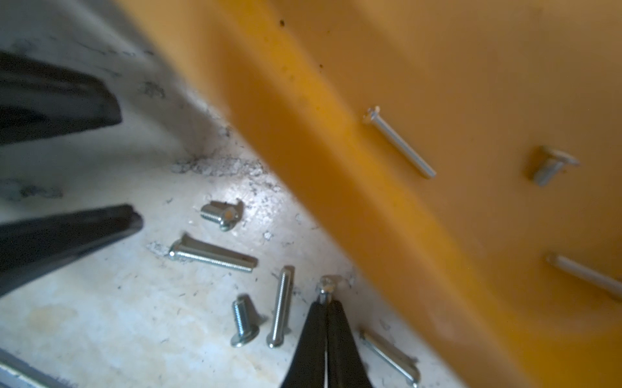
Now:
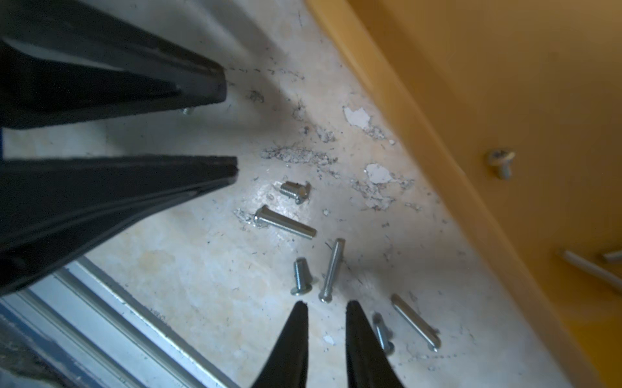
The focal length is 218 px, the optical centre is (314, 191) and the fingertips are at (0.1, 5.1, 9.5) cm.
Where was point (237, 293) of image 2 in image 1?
[168, 345]
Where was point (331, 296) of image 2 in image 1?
[283, 339]
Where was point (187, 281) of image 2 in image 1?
[99, 338]
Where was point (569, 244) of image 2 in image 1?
[564, 248]
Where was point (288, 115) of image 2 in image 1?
[201, 113]
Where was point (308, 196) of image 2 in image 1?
[241, 217]
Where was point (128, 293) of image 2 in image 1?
[23, 362]
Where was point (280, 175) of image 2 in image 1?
[201, 194]
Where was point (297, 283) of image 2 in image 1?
[239, 329]
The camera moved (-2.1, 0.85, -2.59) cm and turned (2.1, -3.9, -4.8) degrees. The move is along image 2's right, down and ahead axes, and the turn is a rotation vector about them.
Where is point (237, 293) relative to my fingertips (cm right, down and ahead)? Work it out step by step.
Match in image 1: (168, 345)
Lens distortion: small
Without the rotation = (168, 345) rotated by (-2.1, 3.9, 4.8) degrees = (173, 338)
Disparity in x = 173 − 237 = -64 px
Pixels from centre = 173 − 314 = -141 px
Depth = (focal length × move right − pixels from centre × move ahead) ÷ disparity = (218 × (-2.1) − (-141) × (-2.59)) ÷ (-64) = (-457.8 − 365.19) ÷ (-64) = -822.99 ÷ (-64) = 12.9 cm
Right of the camera ≈ -4.5 cm
Down from the camera ≈ 5.6 cm
From the fingertips = (right, down, depth) − fingertips = (-4.5, 5.6, 12.9) − (0.1, 5.1, 9.5) = (-4.6, 0.5, 3.4) cm
Would closing now pinch that exact spot? no
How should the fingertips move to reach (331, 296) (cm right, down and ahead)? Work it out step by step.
Match in image 1: (283, 339)
Lens distortion: small
Without the rotation = (283, 339) rotated by (-2.1, 3.9, 4.8) degrees = (285, 347)
Disparity in y = 347 − 296 = 51 px
Pixels from centre = 347 − 191 = 156 px
Depth = (focal length × move down − pixels from centre × move ahead) ÷ disparity = (218 × 0.85 − 156 × (-2.59)) ÷ 51 = (185.3 − (-404.04)) ÷ 51 = 589.34 ÷ 51 = 11.6 cm
Right of the camera ≈ 0.9 cm
Down from the camera ≈ 5.2 cm
From the fingertips = (right, down, depth) − fingertips = (0.9, 5.2, 11.6) − (0.1, 5.1, 9.5) = (0.8, 0.1, 2.1) cm
Would closing now pinch that exact spot? no
